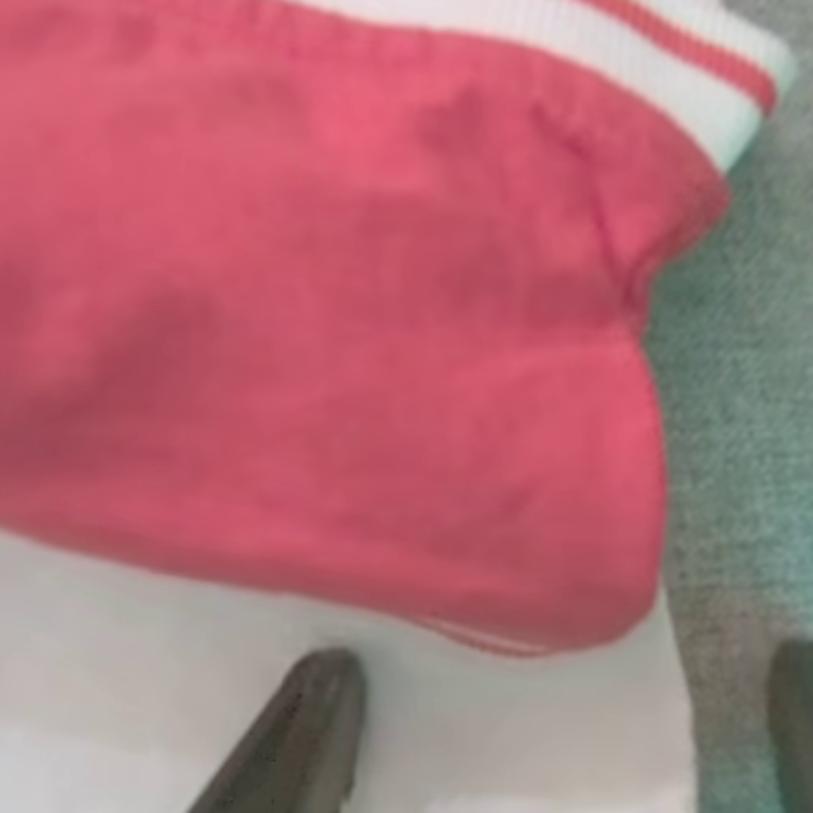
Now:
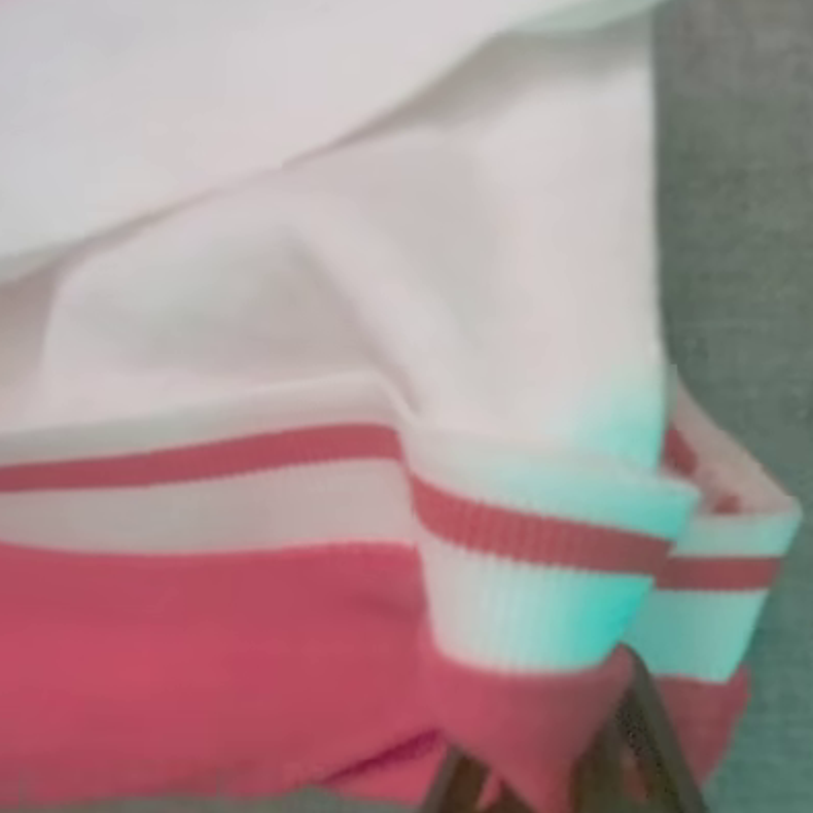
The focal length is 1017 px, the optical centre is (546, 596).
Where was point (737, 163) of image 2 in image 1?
out of view
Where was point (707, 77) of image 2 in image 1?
out of view
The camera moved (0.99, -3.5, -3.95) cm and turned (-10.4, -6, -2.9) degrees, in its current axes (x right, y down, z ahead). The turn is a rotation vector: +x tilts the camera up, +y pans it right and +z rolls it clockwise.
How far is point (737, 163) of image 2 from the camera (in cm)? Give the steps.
Match in image 1: out of view, so can't triangulate
Estimated depth: about 13.5 cm
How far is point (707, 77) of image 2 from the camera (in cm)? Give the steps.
Match in image 1: out of view, so can't triangulate
Estimated depth: about 13.5 cm
